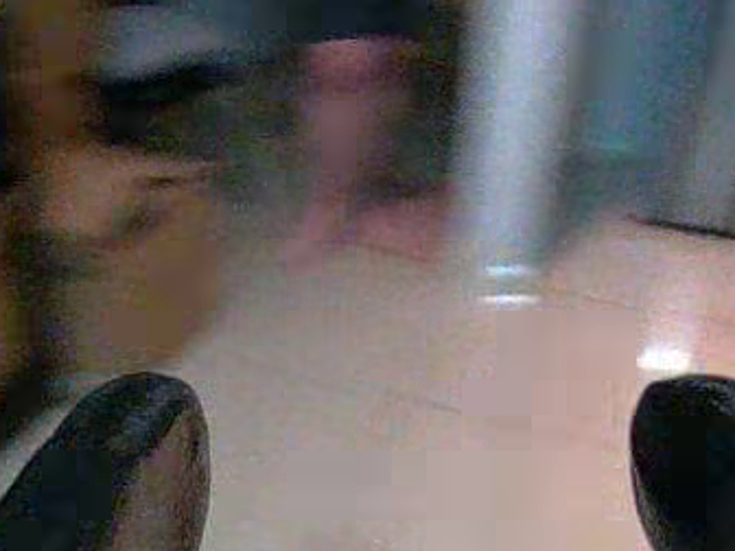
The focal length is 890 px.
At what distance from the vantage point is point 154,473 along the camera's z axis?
3.13 inches

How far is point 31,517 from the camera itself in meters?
0.068

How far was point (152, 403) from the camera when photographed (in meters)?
0.089

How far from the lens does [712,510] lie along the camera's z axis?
0.265ft

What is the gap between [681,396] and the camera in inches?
3.70

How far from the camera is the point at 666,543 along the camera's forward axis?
9.2 cm

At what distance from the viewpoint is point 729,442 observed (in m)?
0.080

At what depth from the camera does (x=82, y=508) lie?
70mm
